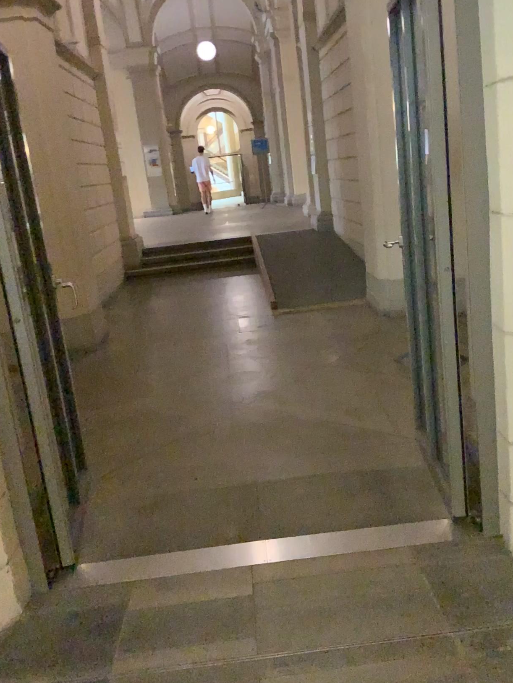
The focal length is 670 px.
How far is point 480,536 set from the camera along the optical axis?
2589 millimetres

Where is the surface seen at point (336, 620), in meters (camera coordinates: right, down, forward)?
(0.26, 0.91, 2.22)

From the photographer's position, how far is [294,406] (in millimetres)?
4134

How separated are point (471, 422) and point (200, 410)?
82.1 inches

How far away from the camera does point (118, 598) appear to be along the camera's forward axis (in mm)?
2452

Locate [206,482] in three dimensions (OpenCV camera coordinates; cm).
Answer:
(-24, 68, 327)

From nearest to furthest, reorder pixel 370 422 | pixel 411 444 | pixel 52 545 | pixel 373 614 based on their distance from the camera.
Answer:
pixel 373 614 < pixel 52 545 < pixel 411 444 < pixel 370 422

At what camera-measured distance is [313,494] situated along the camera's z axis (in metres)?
3.03

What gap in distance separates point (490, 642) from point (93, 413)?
2.98 m

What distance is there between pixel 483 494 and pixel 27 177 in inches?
89.6

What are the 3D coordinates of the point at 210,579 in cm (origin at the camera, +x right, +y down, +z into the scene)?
(-17, 88, 251)

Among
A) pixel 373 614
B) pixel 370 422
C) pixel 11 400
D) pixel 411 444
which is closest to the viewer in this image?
pixel 373 614

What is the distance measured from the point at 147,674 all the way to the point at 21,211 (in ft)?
5.68

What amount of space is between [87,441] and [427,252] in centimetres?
229

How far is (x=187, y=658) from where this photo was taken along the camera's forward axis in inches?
83.6

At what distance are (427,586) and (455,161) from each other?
1.46 m

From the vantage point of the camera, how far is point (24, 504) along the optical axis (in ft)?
8.16

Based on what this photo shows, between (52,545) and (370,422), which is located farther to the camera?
(370,422)

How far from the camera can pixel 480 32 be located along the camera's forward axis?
6.74ft

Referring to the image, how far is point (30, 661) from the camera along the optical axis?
2190 millimetres

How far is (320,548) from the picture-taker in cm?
260
